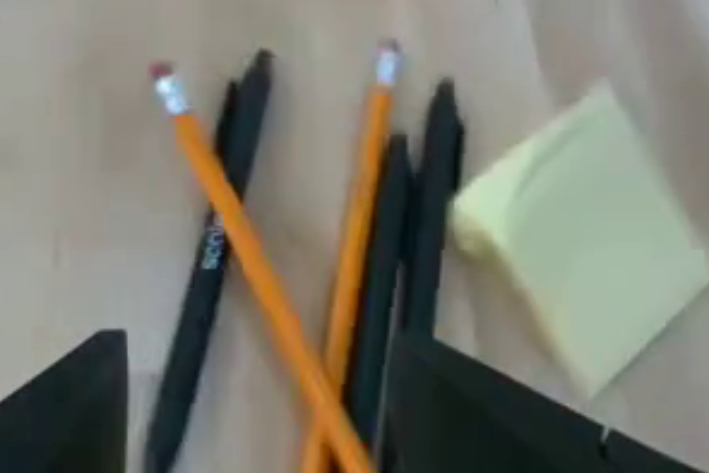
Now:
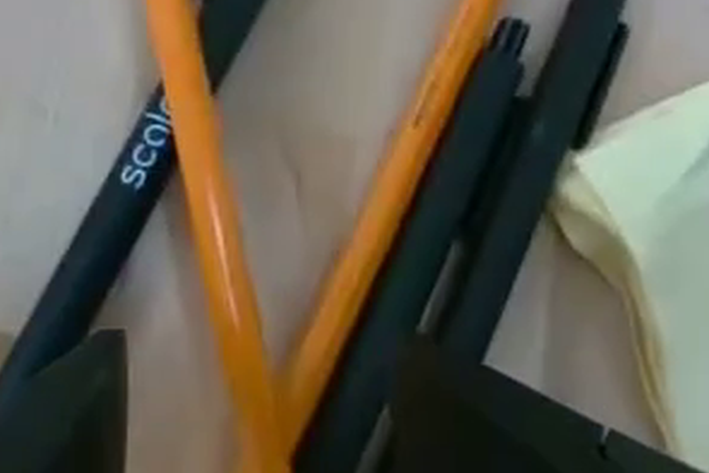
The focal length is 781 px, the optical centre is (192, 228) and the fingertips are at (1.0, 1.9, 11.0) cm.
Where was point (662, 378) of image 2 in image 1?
[543, 320]
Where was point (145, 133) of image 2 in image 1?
[209, 239]
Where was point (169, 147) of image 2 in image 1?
[225, 242]
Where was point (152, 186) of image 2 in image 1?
[221, 266]
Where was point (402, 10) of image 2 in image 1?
[333, 141]
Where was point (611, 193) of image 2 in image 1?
[478, 217]
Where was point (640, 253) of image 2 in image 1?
[506, 248]
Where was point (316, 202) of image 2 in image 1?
[313, 254]
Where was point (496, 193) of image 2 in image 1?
[414, 231]
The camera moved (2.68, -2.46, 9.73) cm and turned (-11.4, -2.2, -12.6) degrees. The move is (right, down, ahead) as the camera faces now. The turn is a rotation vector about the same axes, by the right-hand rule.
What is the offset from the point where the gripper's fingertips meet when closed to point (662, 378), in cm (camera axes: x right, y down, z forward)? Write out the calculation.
Match in image 1: (543, 320)
Lens distortion: small
Corrected for the turn = (543, 320) rotated by (11.4, 2.2, 12.6) degrees = (563, 244)
Disparity in y = 244 − 378 = -134 px
Pixels from centre = 244 − 228 = 16 px
Depth = (focal length × move down − pixels from centre × move ahead) / disparity = (781 × (-2.46) − 16 × 9.73) / (-134) = (-1921.26 − 155.68) / (-134) = -2076.94 / (-134) = 15.5 cm
Right of the camera = (x − centre x) × depth / focal length = (662 − 192) × 15.5 / 781 = 9.3 cm
Down from the camera = (y − centre y) × depth / focal length = (378 − 228) × 15.5 / 781 = 3.0 cm
Offset = (right, down, depth) − fingertips = (9.3, 3.0, 15.5) − (1.0, 1.9, 11.0) = (8.3, 1.1, 4.5) cm
If I closed now, would that point be between the fingertips? no
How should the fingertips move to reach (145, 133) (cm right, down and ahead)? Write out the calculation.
Match in image 1: (209, 239)
Lens distortion: small
Corrected for the turn = (209, 239) rotated by (11.4, 2.2, 12.6) degrees = (254, 90)
Disparity in x = 254 − 145 = 109 px
Pixels from centre = 254 − 192 = 62 px
Depth = (focal length × move right − pixels from centre × move ahead) / disparity = (781 × 2.68 − 62 × 9.73) / 109 = (2093.08 − 603.26) / 109 = 1489.82 / 109 = 13.7 cm
Right of the camera = (x − centre x) × depth / focal length = (145 − 192) × 13.7 / 781 = -0.8 cm
Down from the camera = (y − centre y) × depth / focal length = (133 − 228) × 13.7 / 781 = -1.7 cm
Offset = (right, down, depth) − fingertips = (-0.8, -1.7, 13.7) − (1.0, 1.9, 11.0) = (-1.8, -3.6, 2.7) cm
If I closed now, would that point be between the fingertips? no
